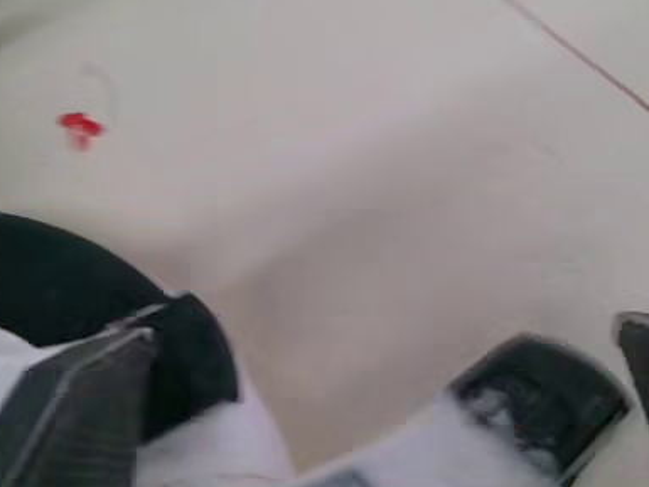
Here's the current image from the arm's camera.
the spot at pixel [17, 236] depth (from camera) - 15.6 centimeters.
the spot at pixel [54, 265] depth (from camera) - 15.3 centimeters.
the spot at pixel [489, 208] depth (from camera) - 17.7 centimeters.
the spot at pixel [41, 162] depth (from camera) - 17.9 centimeters.
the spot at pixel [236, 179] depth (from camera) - 17.9 centimeters.
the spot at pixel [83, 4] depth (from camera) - 21.0 centimeters.
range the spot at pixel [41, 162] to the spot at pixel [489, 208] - 12.1 centimeters.
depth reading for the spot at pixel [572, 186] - 18.2 centimeters.
